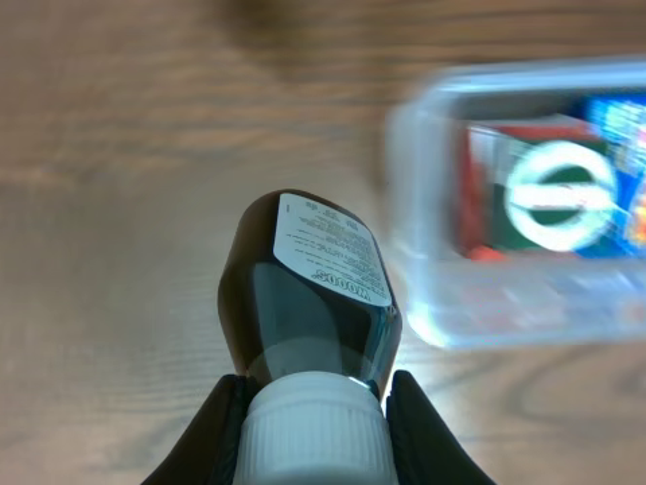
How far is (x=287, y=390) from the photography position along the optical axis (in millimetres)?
77

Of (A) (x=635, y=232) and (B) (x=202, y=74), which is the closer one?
(B) (x=202, y=74)

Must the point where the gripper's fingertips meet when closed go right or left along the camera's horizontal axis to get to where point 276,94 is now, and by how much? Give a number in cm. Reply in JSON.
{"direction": "left", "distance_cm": 2.4}

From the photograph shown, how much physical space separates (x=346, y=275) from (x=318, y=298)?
13 mm

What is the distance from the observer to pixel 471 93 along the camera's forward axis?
0.948 feet

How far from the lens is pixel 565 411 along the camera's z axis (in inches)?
14.19

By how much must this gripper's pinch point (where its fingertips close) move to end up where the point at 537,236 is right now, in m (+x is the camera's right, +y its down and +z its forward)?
(0.122, -0.037, 0.148)

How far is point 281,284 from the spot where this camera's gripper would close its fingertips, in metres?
0.025

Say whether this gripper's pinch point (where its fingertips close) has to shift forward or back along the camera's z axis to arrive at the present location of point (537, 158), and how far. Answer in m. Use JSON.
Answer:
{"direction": "forward", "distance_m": 0.137}

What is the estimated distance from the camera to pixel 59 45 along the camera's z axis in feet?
0.843

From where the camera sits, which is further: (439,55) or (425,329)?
(425,329)

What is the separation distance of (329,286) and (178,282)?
8.94 inches

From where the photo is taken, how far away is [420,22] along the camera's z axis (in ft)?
0.903

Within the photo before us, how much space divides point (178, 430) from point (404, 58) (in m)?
0.313

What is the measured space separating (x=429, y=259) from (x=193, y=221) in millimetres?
167

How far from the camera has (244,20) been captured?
0.265 meters

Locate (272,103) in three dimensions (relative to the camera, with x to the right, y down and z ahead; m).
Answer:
(-0.033, -0.089, 0.278)

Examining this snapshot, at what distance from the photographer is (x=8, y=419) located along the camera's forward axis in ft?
1.035

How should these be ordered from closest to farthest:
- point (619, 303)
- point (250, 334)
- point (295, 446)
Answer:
point (295, 446)
point (250, 334)
point (619, 303)

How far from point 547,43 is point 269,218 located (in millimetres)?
259

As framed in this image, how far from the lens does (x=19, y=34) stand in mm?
253

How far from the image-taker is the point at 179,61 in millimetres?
266

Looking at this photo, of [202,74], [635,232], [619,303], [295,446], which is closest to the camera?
[295,446]

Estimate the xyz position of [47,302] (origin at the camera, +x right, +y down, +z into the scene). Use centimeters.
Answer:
(-19.4, 4.2, 29.6)

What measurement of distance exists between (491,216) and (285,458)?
217 millimetres

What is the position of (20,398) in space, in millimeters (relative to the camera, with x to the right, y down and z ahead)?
(-226, 116, 312)

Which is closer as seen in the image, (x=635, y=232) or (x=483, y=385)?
(x=635, y=232)
